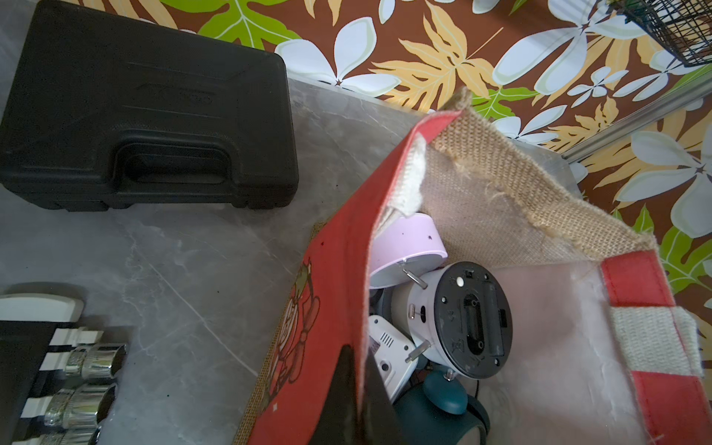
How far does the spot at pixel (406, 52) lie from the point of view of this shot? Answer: around 42.8 centimetres
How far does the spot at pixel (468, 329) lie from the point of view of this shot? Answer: around 20.2 centimetres
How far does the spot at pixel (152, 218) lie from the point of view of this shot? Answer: around 26.5 centimetres
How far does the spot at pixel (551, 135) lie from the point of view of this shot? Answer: around 66.9 centimetres
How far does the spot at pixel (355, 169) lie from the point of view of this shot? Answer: around 39.6 centimetres
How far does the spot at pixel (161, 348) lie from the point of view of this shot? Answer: around 23.3 centimetres
